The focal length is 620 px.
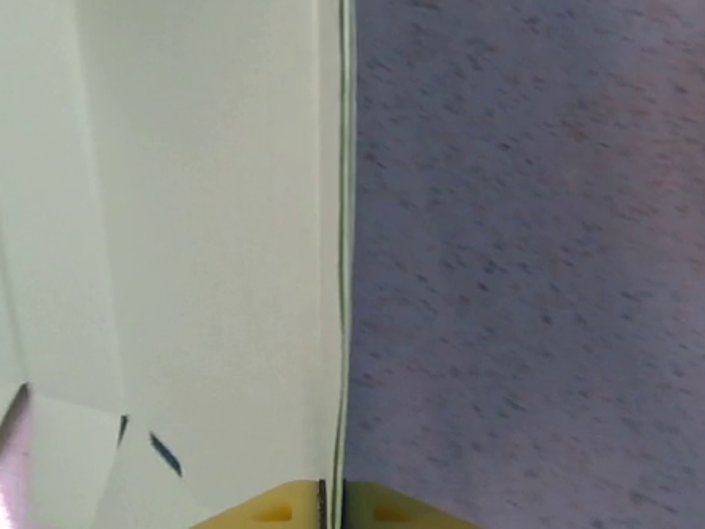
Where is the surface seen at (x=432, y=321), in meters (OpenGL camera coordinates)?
(0.029, -0.021, -0.225)

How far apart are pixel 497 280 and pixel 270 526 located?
6.66 inches

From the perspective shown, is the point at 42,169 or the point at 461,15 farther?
the point at 461,15

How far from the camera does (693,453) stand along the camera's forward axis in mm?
234

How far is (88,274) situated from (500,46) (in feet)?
0.554

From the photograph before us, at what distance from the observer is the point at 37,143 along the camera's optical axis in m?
0.205

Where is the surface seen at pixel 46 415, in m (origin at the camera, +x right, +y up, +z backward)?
(-0.104, -0.051, -0.204)

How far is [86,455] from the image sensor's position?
0.204 metres

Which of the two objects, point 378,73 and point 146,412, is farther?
point 378,73

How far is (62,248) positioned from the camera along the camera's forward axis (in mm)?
204

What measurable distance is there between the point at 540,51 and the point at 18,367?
0.715 feet

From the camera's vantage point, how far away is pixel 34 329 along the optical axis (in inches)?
8.01

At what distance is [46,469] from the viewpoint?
0.665 ft

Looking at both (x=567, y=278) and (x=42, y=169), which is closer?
(x=42, y=169)

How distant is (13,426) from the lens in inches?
8.00

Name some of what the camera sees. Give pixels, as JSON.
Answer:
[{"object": "box", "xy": [165, 183]}]

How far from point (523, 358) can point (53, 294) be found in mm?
166

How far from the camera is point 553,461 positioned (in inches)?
8.94
